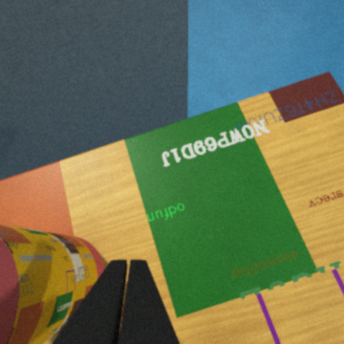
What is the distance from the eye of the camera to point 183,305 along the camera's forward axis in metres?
0.160

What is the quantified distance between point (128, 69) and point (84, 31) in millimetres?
147

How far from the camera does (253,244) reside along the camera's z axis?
0.169 meters

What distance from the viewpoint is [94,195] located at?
0.603ft

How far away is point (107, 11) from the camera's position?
0.471m

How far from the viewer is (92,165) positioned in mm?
191

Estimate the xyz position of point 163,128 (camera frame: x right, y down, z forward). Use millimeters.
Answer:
(-7, -33, 196)

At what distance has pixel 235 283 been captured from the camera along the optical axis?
163 mm

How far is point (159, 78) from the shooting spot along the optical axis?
2.276ft

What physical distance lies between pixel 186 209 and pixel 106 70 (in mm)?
525

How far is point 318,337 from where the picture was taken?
0.152 meters

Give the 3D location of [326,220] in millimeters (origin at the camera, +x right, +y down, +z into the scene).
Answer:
(97, 31, 171)

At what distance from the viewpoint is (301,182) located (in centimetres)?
17.9

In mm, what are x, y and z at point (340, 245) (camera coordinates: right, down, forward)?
(103, 45, 166)
